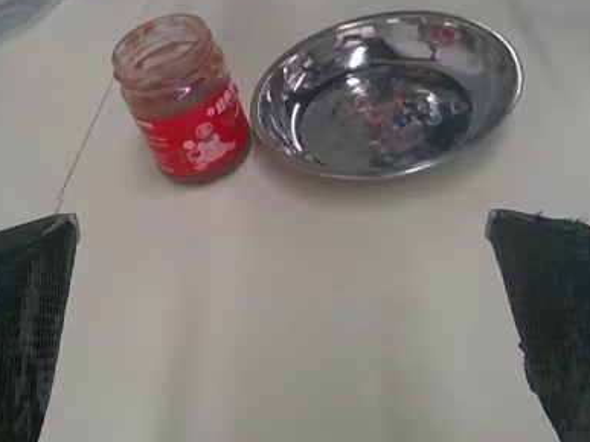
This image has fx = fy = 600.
Can you tell how far the spot at pixel (487, 49) is from the camera (millimeters)? Leave out the unit. Answer: 322
300 mm: is the spot at pixel (334, 438) farther than that from the camera? Reply YES or NO. Answer: NO
What depth would a depth sensor at the camera report for the jam jar at pixel (182, 98) (millimeters)? Leave out the unit. Answer: 291
Tell me the distance from the viewpoint to the spot at pixel (52, 188). Answer in millimeters. Leave out the unit. Answer: 373
what depth is the spot at pixel (386, 305) at
Answer in millimeters. Leave out the unit. Answer: 261
Which is further off, the spot at pixel (552, 70) or the spot at pixel (573, 320)? Answer: spot at pixel (552, 70)
Please tell me the depth of the spot at pixel (513, 78) as seen from the camera. Answer in millimeters. Leave out the unit. Answer: 304
I need the actual distance from the jam jar at pixel (182, 98) to the spot at pixel (386, 305), not the on-screen one. Answer in millimeters. Leave out the unit. Answer: 137
